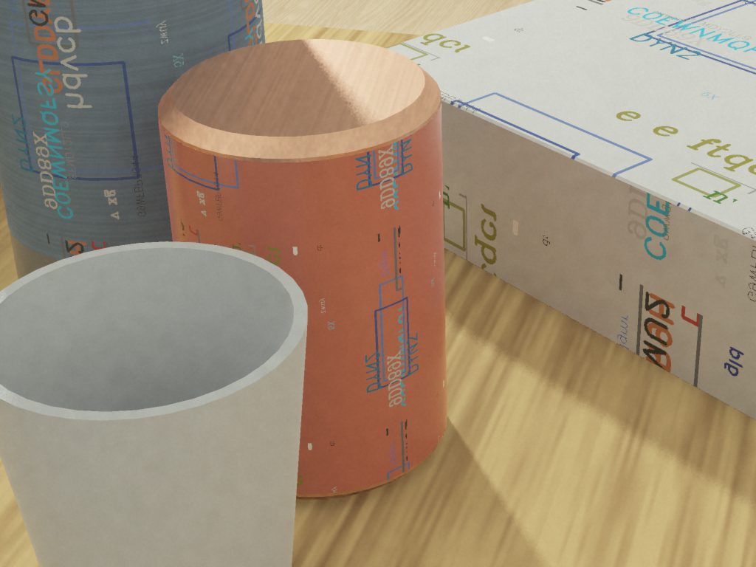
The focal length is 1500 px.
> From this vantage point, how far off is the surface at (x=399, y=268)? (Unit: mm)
387
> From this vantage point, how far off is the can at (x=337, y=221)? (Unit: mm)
371
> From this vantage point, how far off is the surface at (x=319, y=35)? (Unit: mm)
735
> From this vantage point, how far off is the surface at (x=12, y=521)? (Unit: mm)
414
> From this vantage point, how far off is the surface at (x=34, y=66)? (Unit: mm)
428
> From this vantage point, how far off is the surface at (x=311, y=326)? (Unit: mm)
385
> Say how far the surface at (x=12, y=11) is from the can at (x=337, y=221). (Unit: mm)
122
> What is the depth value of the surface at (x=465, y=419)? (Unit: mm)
448
